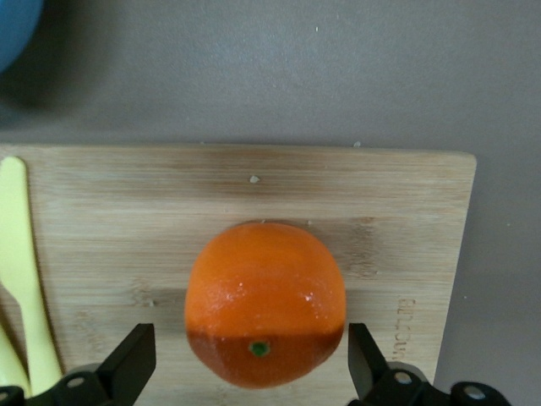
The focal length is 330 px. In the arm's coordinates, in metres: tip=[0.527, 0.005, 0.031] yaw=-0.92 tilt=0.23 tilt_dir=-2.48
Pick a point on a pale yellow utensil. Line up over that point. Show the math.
Pale yellow utensil: pixel (27, 279)
Where the gripper would land: (252, 330)
Gap right in the image: about -0.123 m
Gap up in the image: about 0.020 m
Image right, in the arm's axes = (cos(yaw), sin(yaw)) = (cos(-0.92), sin(-0.92)) = (0.606, -0.796)
Image up, in the arm's axes = (-sin(yaw), cos(yaw)) = (0.796, 0.606)
Move = gap right * image right + gap up * image up = -0.123 * (0.606, -0.796) + 0.020 * (0.796, 0.606) = (-0.059, 0.110) m
New position = tip + move = (0.527, 0.005) + (-0.059, 0.110) = (0.468, 0.115) m
Length of the move = sqrt((-0.059)^2 + 0.110^2) = 0.125 m
Lined up before the move (within 0.02 m)? 0.125 >= 0.02, so no
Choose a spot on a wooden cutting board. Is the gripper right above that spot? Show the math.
Wooden cutting board: pixel (396, 228)
Where the gripper would land: (252, 330)
Gap right in the image: about 0.078 m
Gap up in the image: about 0.043 m
Image right, in the arm's axes = (cos(yaw), sin(yaw)) = (cos(-0.92), sin(-0.92)) = (0.606, -0.796)
Image up, in the arm's axes = (-sin(yaw), cos(yaw)) = (0.796, 0.606)
Move = gap right * image right + gap up * image up = 0.078 * (0.606, -0.796) + 0.043 * (0.796, 0.606) = (0.081, -0.036) m
New position = tip + move = (0.527, 0.005) + (0.081, -0.036) = (0.608, -0.031) m
Length of the move = sqrt(0.081^2 + (-0.036)^2) = 0.089 m
Lined up (within 0.02 m)? 0.089 >= 0.02, so no
